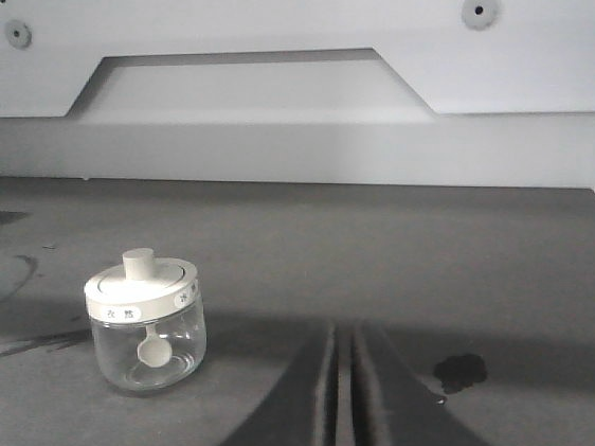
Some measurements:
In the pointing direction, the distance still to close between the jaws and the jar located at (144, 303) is 0.225 meters.
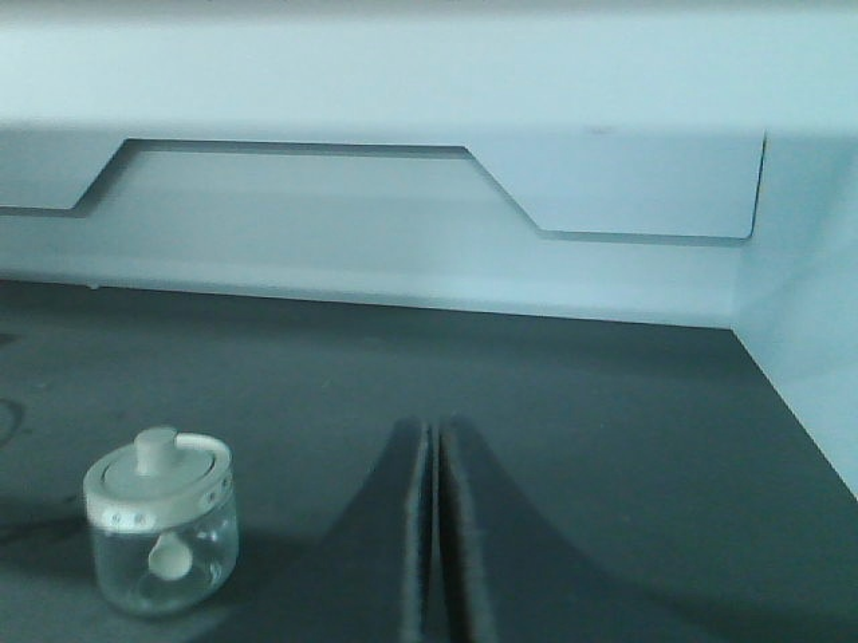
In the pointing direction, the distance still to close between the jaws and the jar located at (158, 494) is 0.202 meters.
